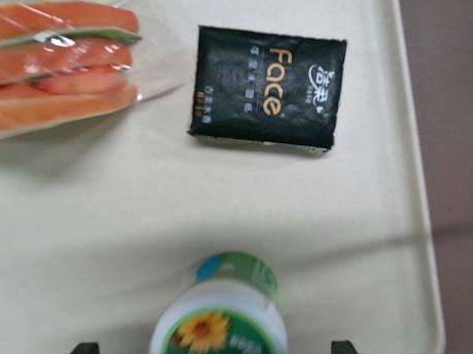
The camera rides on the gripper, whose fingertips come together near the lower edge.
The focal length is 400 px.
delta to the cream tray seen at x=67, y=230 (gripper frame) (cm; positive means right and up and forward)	[-9.7, 3.1, 8.4]
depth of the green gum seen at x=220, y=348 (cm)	15.0
